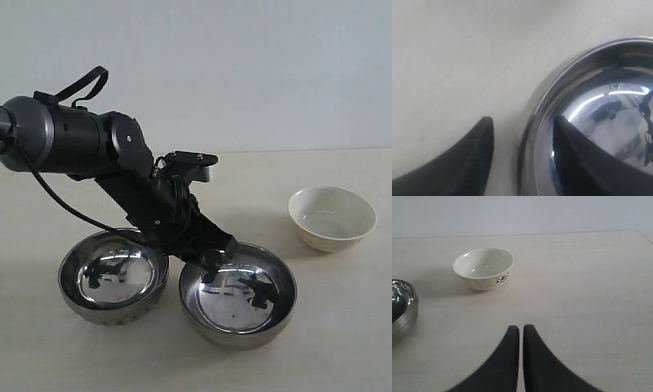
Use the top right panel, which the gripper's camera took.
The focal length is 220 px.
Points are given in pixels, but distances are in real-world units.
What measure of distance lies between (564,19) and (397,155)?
6.24 inches

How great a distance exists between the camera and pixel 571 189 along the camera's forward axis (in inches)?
3.67

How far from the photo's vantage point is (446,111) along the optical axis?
0.159m

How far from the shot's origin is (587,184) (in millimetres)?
68

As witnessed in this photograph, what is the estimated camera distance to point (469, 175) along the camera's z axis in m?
0.086

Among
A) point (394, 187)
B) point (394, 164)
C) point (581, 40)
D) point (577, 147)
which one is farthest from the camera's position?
point (581, 40)

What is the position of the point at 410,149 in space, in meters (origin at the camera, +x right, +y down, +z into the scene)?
(-0.075, 0.034, 0.153)

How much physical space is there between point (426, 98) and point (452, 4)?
7.0cm

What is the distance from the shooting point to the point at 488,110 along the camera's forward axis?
165mm

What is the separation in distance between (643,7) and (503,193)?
198 millimetres

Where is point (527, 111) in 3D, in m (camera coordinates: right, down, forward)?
(0.004, 0.010, 0.171)

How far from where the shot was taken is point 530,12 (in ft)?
0.571

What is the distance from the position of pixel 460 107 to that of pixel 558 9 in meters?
0.110

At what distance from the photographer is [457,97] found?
16.0 cm

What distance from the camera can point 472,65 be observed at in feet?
0.534

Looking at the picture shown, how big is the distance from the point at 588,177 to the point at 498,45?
125 mm

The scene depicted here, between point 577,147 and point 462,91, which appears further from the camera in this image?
point 462,91

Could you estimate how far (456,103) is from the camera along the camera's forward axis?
16.0cm

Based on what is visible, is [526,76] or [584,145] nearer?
[584,145]

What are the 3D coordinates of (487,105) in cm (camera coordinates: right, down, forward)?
(-2.6, 0.6, 16.5)

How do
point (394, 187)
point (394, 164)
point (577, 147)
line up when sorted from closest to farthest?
point (394, 187), point (577, 147), point (394, 164)

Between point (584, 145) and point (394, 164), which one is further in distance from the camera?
point (394, 164)

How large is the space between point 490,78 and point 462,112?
32 mm
